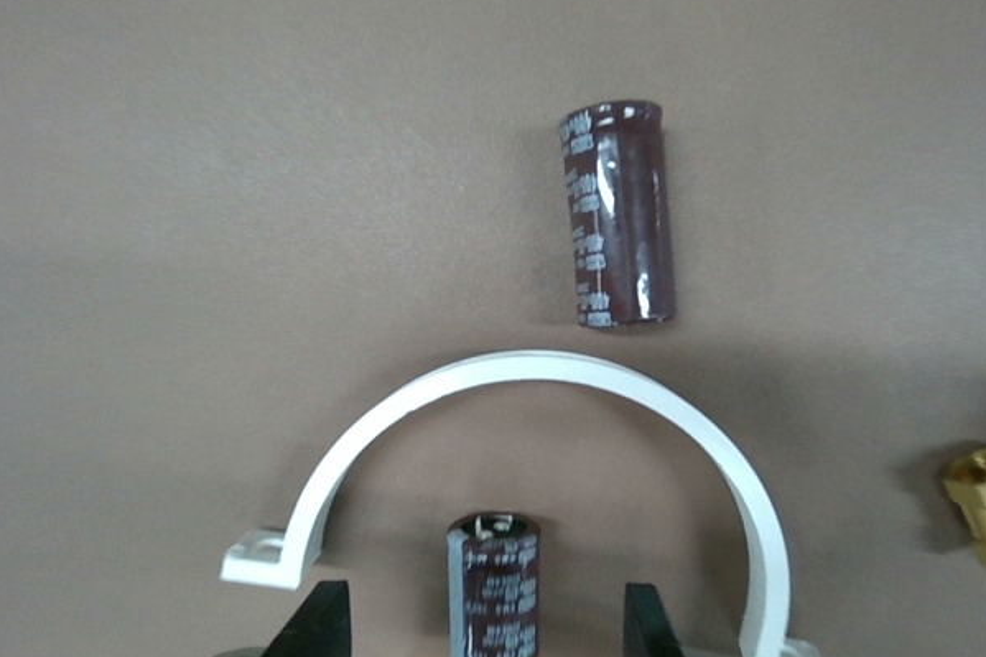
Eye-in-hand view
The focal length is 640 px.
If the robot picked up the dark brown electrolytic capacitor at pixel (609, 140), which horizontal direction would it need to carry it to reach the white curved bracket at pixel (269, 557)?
left
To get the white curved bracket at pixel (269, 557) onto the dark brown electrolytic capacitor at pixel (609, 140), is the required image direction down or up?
up
